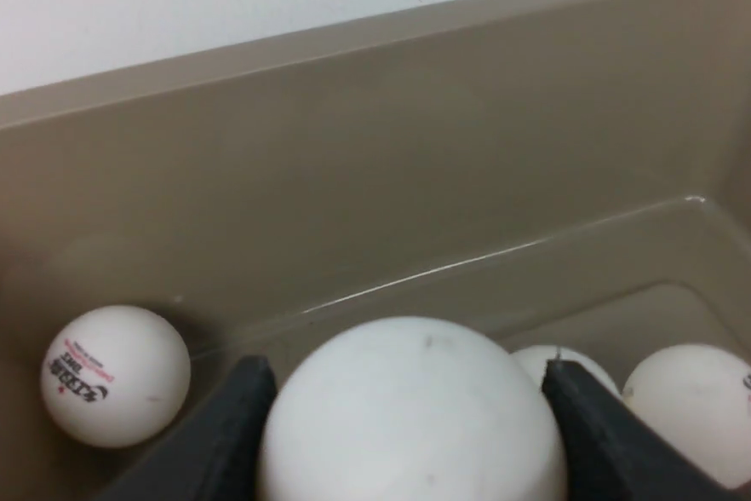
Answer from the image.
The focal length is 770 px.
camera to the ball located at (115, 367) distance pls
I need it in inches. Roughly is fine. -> about 8in
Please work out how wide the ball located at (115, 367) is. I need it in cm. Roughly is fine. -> about 4cm
